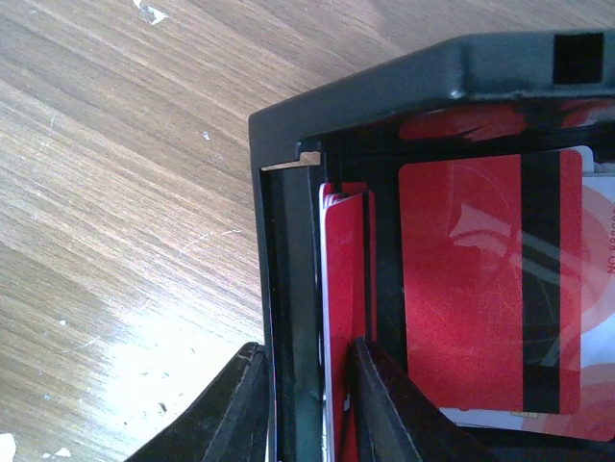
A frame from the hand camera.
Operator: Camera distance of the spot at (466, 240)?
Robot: 0.112 m
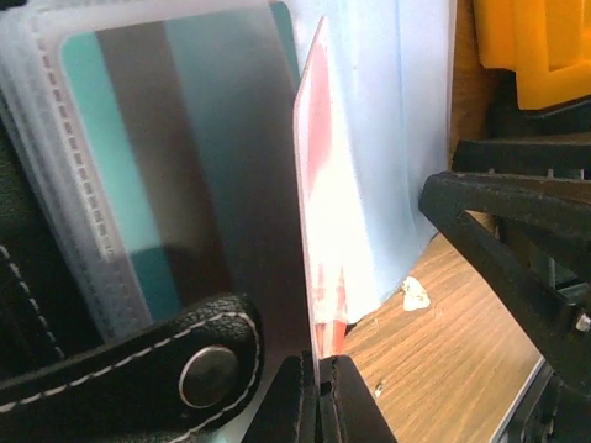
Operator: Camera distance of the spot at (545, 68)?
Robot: 0.181 m
